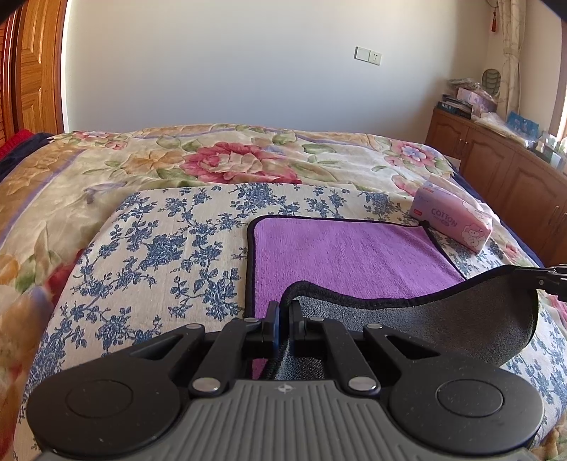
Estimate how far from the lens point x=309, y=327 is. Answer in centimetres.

I'd estimate 10.7 centimetres.

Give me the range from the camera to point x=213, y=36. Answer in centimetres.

Close to 108.9 centimetres.

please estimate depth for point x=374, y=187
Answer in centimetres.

Close to 56.6 centimetres.

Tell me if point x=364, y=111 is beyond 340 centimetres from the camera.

no

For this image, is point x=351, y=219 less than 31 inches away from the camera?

yes

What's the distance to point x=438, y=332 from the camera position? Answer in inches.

It's about 6.9 inches away.

